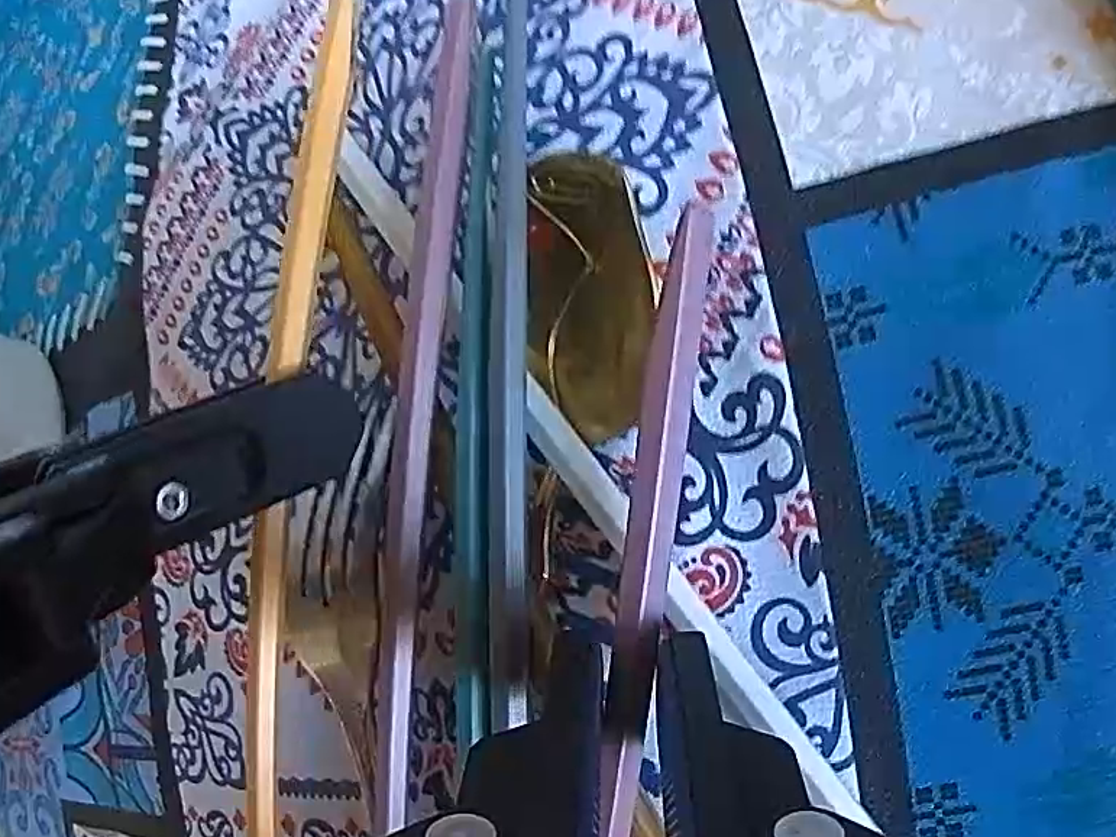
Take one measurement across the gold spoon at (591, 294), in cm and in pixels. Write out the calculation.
Real size ≈ 4.8 cm
Edge pixels: (590, 445), (593, 155)
Size in the image = sqrt((593 - 590)^2 + (445 - 155)^2) = 290 px
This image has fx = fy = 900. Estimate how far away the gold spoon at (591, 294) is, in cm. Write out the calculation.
Depth = focal length * real size / size in the image = 900 * 4.8 / 290 = 14.9 cm
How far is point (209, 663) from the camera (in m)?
0.193
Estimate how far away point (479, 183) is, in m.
0.153
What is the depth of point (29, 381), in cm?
23.3
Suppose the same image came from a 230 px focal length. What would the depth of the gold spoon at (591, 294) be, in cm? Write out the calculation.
Depth = focal length * real size / size in the image = 230 * 4.8 / 290 = 3.8 cm
